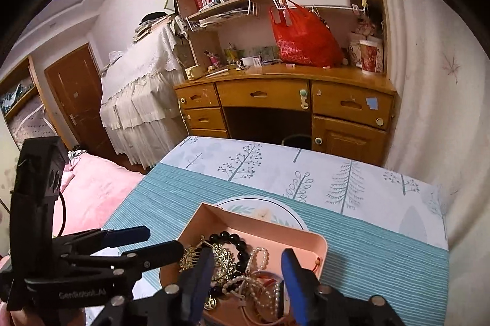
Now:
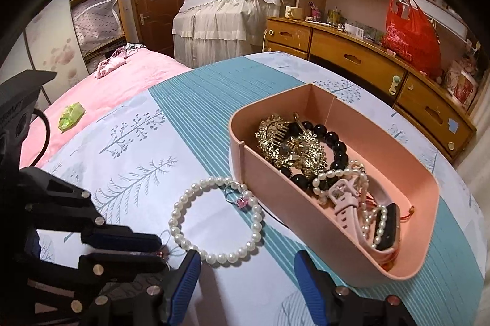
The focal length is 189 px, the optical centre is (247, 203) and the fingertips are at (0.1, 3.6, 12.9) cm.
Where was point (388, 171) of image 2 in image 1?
[286, 240]
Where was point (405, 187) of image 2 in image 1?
[306, 246]
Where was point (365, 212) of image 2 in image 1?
[267, 292]
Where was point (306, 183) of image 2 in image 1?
[220, 290]
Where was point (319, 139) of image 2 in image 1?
[225, 244]
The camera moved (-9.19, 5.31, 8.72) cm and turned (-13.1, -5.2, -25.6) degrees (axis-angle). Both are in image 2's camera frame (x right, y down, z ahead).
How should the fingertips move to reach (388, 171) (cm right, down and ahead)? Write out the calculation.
In image 1: (286, 240)
Lens distortion: too large to triangulate
Estimated depth ≈ 15.8 cm
Right of the camera ≈ 15.0 cm
Down from the camera ≈ -3.5 cm
Offset = (right, down, depth) - fingertips = (15.0, -3.5, 15.8) - (0.1, 3.6, 12.9) = (14.9, -7.1, 2.9) cm
Between the fingers? no
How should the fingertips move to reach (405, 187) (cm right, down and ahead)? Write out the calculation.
In image 1: (306, 246)
Lens distortion: too large to triangulate
Estimated depth ≈ 14.8 cm
Right of the camera ≈ 16.7 cm
Down from the camera ≈ -1.7 cm
Offset = (right, down, depth) - fingertips = (16.7, -1.7, 14.8) - (0.1, 3.6, 12.9) = (16.6, -5.3, 1.9) cm
Between the fingers? no
